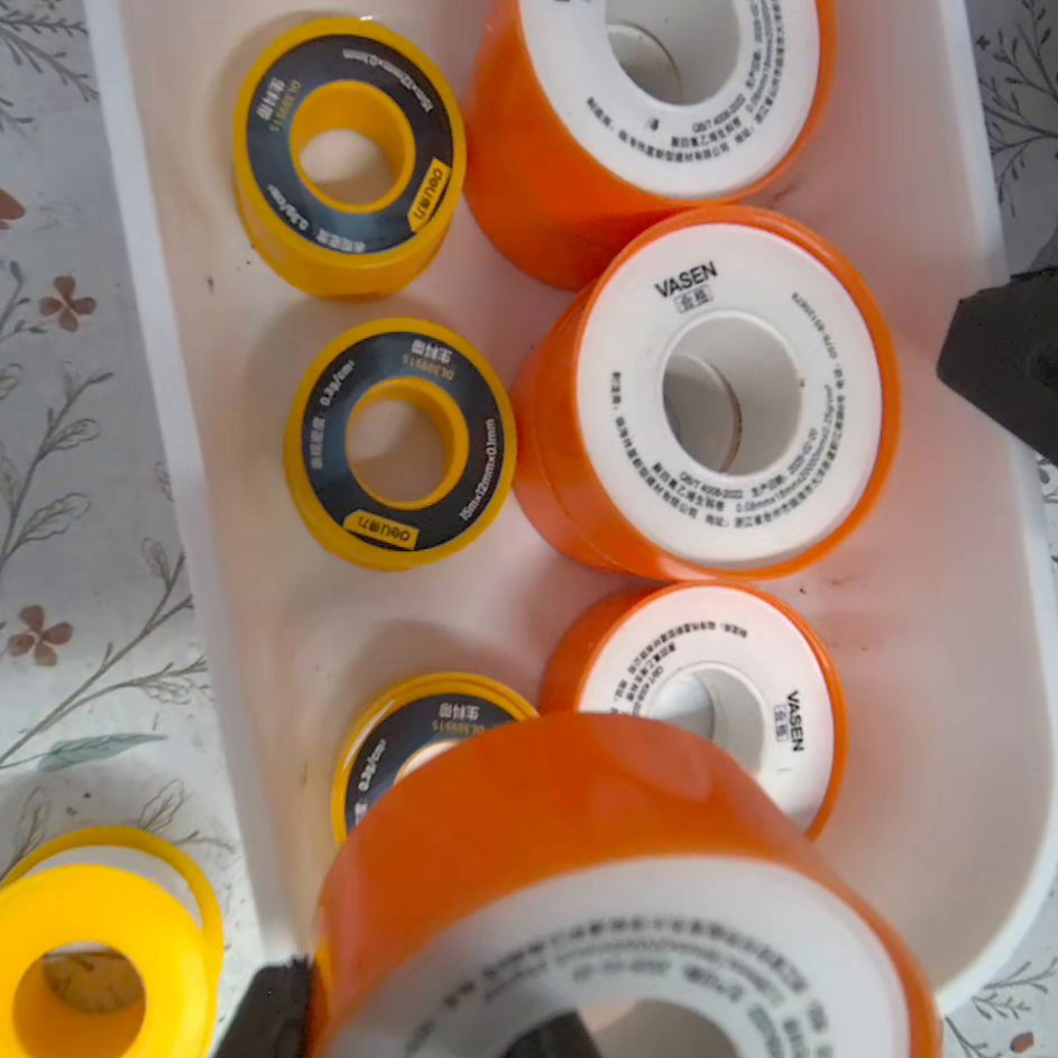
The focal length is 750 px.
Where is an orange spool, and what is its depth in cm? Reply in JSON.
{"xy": [644, 889], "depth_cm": 6.6}
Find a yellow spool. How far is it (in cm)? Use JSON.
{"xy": [337, 75], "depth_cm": 17.4}
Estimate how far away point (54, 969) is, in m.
0.181
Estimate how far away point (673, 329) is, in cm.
15.7
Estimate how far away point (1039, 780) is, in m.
0.154
